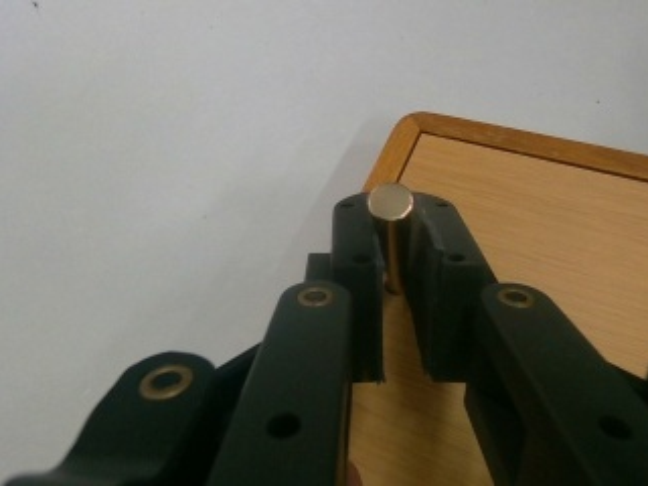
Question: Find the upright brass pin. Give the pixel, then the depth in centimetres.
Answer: (391, 203), 9.2 cm

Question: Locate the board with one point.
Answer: (557, 233)

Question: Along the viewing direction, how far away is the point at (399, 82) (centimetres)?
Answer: Approx. 17.2 cm.

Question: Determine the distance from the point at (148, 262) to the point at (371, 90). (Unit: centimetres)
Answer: Approx. 10.1 cm.

